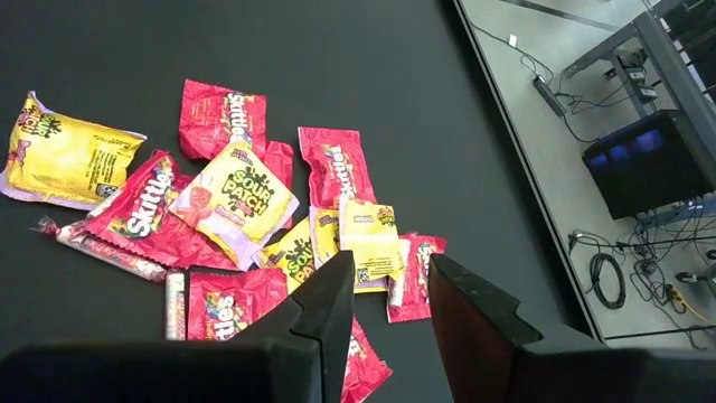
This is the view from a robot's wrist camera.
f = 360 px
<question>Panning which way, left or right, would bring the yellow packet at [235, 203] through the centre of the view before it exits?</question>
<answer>left</answer>
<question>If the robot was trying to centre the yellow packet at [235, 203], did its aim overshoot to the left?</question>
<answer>no</answer>
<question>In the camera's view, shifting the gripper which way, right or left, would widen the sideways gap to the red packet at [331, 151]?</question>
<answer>right</answer>
